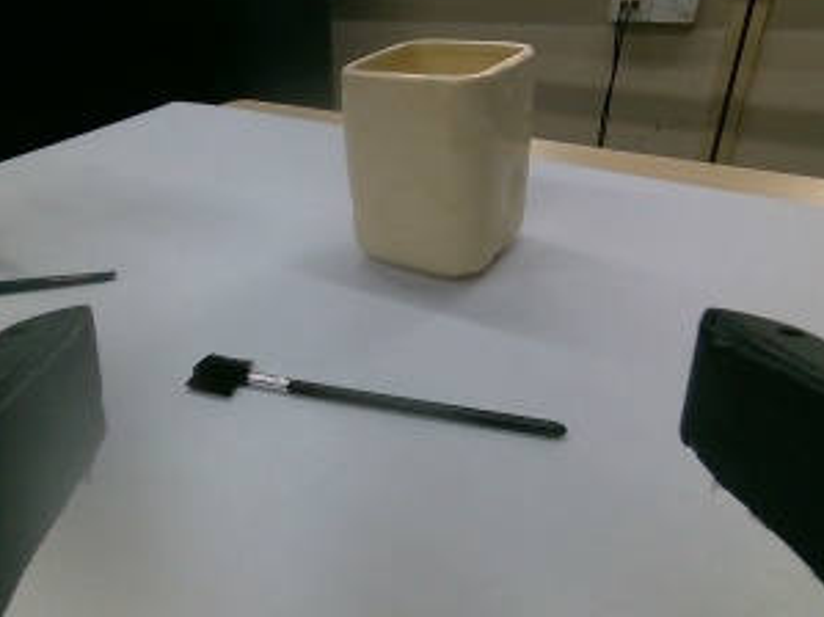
Give the pixel coordinates of the cup. Not visible? Then just say "absent".

column 436, row 152

Locate a black-headed brush and estimate the distance from the camera (centimetres). Not visible? Then just say "absent".

column 373, row 400, 25.1cm

